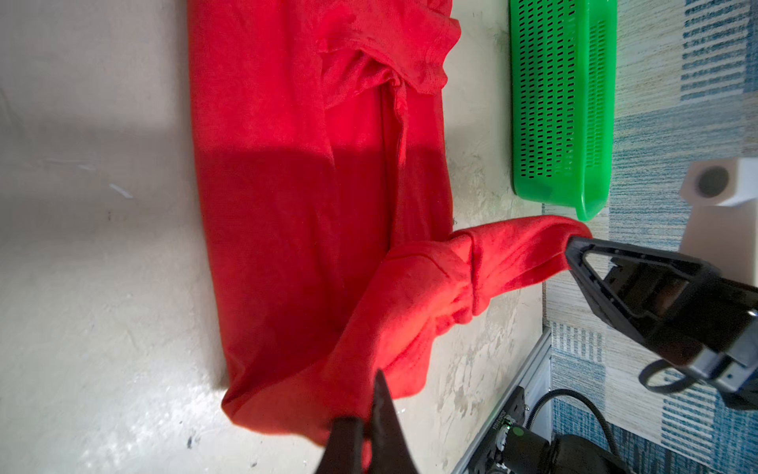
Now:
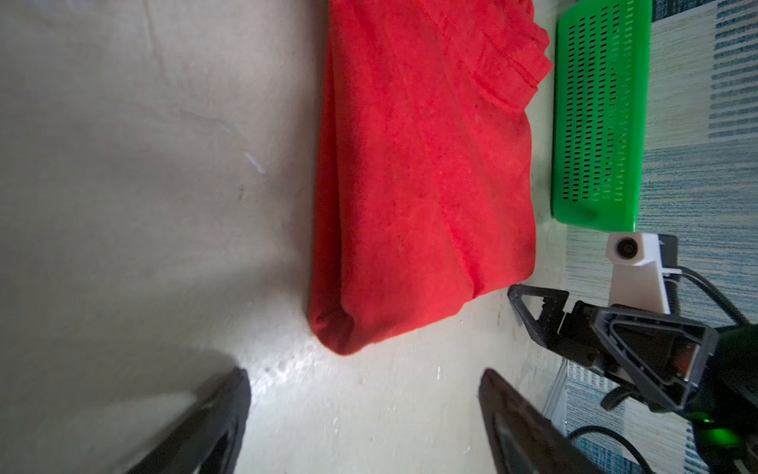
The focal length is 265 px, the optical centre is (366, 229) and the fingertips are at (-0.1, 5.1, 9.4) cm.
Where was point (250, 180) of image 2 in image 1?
[117, 204]
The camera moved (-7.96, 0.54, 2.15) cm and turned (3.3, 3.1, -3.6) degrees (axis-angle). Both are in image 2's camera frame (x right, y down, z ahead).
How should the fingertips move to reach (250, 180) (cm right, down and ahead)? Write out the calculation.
Same point in image 1: (117, 204)
Lens distortion: small
With the camera's turn undone = (117, 204) rotated by (-3.3, -3.1, 3.6) degrees = (92, 202)
Shift in x = 92 - 250 = -158 px
Pixels from centre = 92 - 366 = -274 px
Depth = (focal length * move right - pixels from centre * move ahead) / shift = (265 * (-7.96) - (-274) * 2.15) / (-158) = (-2109.4 - (-589.1)) / (-158) = -1520.3 / (-158) = 9.6 cm
Right of the camera = (x - centre x) * depth / focal length = (250 - 366) * 9.6 / 265 = -4.2 cm
Down from the camera = (y - centre y) * depth / focal length = (180 - 229) * 9.6 / 265 = -1.8 cm
From the fingertips = (right, down, depth) - fingertips = (-4.2, -1.8, 9.6) - (-0.1, 5.1, 9.4) = (-4.1, -6.9, 0.2) cm
Between the fingers? no
